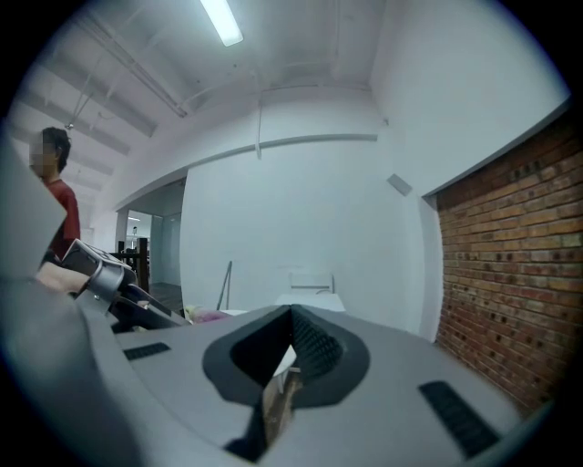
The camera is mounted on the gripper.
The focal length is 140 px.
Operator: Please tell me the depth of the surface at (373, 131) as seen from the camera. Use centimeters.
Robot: 108.7 cm
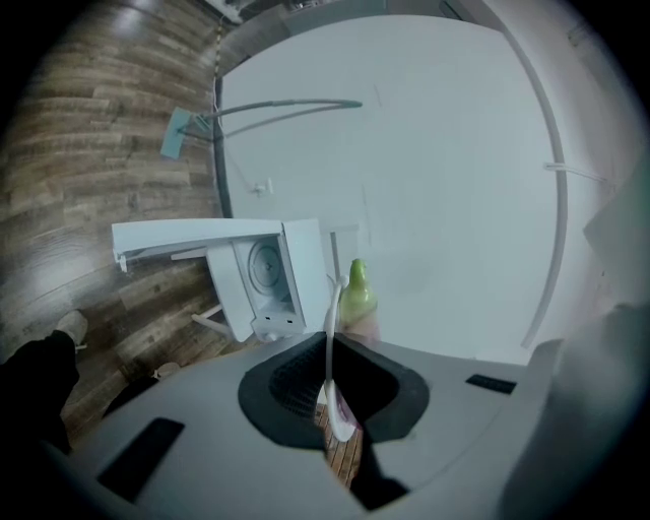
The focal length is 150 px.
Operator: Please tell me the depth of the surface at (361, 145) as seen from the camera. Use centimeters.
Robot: 56.6 cm
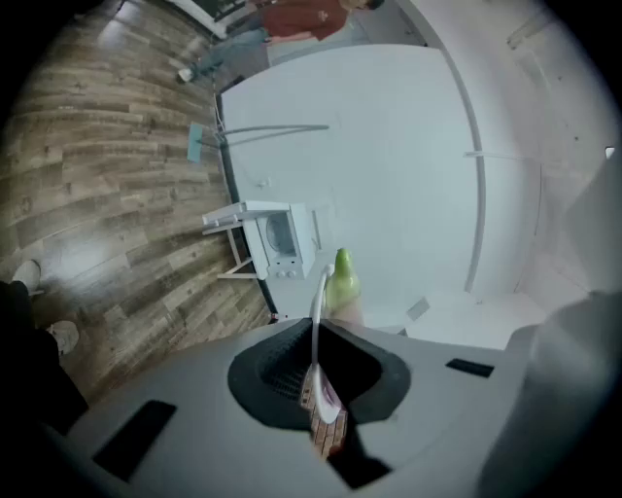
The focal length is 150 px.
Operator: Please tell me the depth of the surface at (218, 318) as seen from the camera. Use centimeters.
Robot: 91.3 cm
